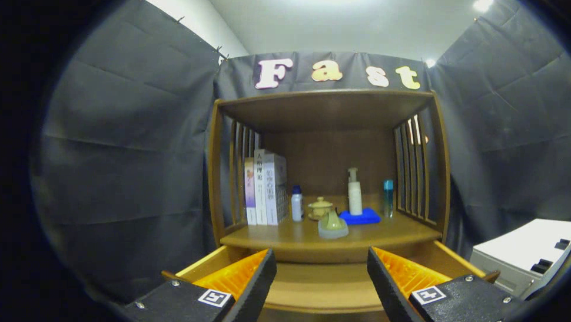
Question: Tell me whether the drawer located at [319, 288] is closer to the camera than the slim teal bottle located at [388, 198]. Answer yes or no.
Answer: Yes.

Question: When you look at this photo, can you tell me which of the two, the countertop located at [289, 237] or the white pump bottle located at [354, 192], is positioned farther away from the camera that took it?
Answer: the white pump bottle

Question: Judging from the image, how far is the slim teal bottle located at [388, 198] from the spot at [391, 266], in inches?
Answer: roughly 21.8 in

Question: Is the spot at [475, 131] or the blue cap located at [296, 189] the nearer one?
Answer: The blue cap located at [296, 189] is the nearer one.

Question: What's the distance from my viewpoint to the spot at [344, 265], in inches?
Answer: The spot at [344, 265] sits about 17.5 in away.

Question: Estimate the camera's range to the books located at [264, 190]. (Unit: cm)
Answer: Close to 59.1 cm.

